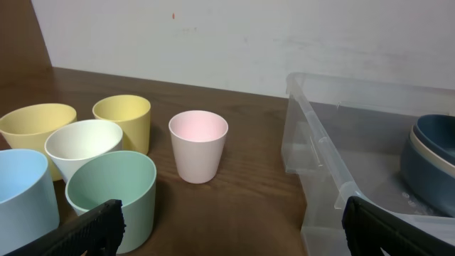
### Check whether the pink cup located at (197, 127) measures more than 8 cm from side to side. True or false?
false

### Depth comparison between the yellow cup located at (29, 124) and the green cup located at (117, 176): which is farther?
yellow cup

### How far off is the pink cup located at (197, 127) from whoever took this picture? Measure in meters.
0.34

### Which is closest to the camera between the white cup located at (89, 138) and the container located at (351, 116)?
white cup

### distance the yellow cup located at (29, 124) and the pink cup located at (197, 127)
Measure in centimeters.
22

